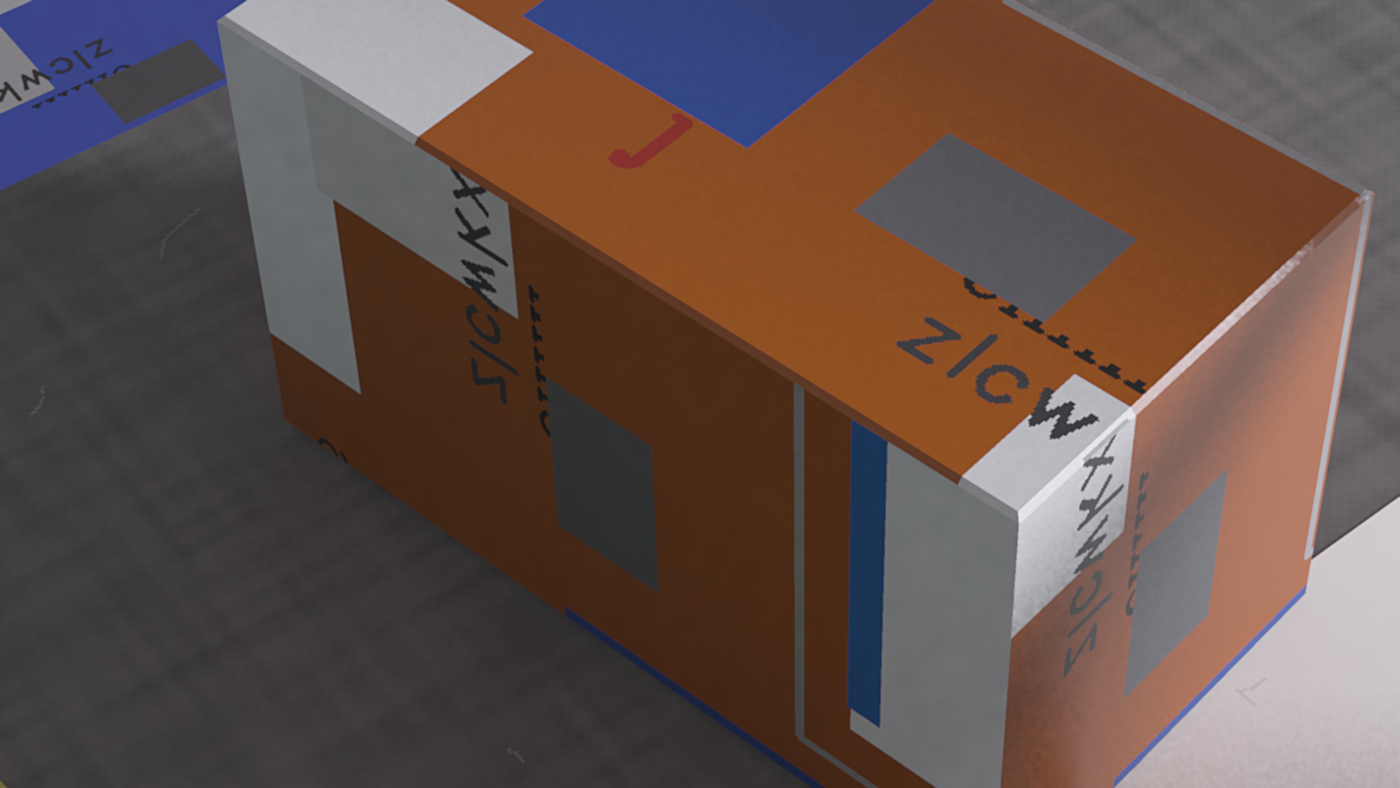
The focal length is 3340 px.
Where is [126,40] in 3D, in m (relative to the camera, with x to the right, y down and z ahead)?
(-0.258, -0.159, 1.501)

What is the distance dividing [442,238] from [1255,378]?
10.2 cm

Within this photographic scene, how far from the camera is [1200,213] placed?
396 mm

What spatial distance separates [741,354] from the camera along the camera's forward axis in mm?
384

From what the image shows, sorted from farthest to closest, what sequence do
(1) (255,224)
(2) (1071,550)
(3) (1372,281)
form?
(3) (1372,281) > (1) (255,224) > (2) (1071,550)

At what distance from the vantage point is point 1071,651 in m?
0.396

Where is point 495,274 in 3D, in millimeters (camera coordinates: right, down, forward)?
(-25, -15, 413)

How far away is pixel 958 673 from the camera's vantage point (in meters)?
0.391

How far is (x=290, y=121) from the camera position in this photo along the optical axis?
0.427m

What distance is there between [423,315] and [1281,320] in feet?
0.364

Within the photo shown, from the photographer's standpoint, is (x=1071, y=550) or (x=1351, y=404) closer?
(x=1071, y=550)

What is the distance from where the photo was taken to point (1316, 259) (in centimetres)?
39.4

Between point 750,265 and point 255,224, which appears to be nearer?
point 750,265

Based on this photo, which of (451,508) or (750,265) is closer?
(750,265)

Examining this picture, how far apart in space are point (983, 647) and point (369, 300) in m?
0.103

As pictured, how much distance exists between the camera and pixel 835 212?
15.64 inches

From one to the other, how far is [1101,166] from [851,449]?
51mm

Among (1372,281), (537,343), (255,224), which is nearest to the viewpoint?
(537,343)

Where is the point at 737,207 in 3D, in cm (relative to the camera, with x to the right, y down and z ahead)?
(0.4, -2.2, 39.8)

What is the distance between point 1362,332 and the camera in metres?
0.488

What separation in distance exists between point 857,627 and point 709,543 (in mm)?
24

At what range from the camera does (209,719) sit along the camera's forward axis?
1.460 feet

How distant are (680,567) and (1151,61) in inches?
5.89
